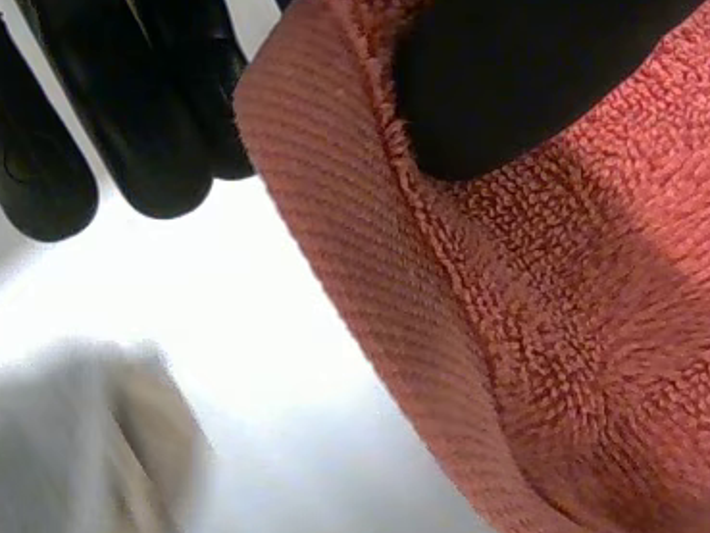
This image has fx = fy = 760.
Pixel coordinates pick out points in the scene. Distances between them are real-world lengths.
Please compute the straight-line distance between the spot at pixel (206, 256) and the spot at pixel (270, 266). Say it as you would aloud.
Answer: six centimetres
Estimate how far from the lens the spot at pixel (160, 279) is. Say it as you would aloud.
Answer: forty-five centimetres
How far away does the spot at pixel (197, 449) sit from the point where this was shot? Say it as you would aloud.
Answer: twenty-eight centimetres
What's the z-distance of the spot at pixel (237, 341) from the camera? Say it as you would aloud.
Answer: thirty-five centimetres
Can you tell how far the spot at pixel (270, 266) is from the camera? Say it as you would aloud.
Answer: thirty-nine centimetres
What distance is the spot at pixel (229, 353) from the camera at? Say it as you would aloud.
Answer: thirty-five centimetres
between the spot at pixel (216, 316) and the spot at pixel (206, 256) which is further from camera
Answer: the spot at pixel (206, 256)
